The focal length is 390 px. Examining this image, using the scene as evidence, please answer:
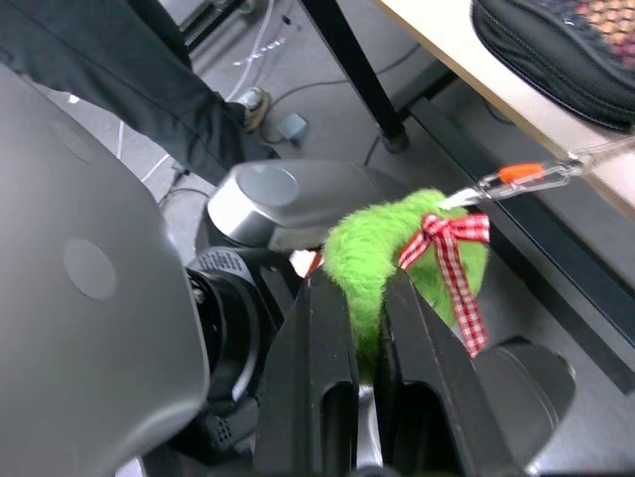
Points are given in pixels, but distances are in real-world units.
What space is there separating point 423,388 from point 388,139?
97.9cm

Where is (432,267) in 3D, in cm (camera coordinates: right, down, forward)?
(3.2, 0.8, 10.3)

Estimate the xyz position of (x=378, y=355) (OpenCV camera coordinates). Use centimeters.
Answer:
(1.3, 2.2, 7.5)

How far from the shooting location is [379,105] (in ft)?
2.85

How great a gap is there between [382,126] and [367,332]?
0.92 meters

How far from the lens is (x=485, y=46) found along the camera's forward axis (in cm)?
21.3

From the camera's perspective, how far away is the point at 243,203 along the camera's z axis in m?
0.32

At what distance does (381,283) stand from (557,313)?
843 millimetres

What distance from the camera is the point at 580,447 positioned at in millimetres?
697

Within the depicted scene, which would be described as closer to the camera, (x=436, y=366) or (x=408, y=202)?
(x=436, y=366)

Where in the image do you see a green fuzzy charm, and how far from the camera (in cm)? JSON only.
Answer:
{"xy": [388, 248], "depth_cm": 9.0}

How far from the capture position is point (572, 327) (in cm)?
74.6

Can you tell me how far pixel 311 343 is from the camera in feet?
0.22

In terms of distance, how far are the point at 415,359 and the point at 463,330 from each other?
5.8cm

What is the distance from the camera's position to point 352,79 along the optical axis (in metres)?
0.79

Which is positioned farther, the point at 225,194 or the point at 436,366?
the point at 225,194

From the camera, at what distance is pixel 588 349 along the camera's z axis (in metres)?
0.73

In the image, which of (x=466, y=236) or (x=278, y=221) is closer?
(x=466, y=236)
